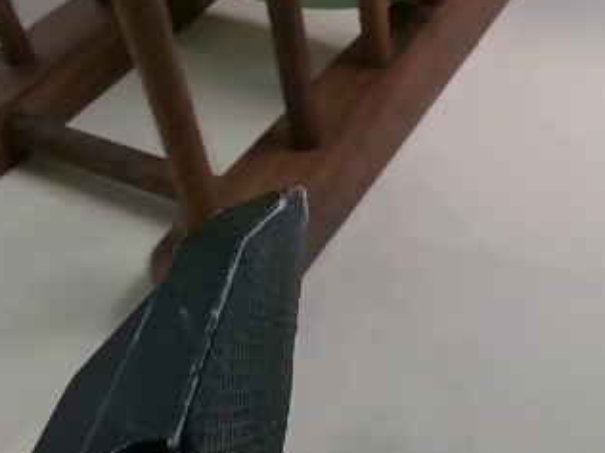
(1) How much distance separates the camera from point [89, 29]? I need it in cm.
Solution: The depth is 23.8cm.
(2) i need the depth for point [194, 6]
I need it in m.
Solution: Roughly 0.265m from the viewpoint.
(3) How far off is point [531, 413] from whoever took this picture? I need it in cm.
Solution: Somewhere near 14.8cm.
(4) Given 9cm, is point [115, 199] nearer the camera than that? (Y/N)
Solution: N
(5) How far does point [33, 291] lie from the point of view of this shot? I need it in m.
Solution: Its depth is about 0.189m.
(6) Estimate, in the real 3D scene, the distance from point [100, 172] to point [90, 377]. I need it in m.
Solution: Best guess: 0.141m.
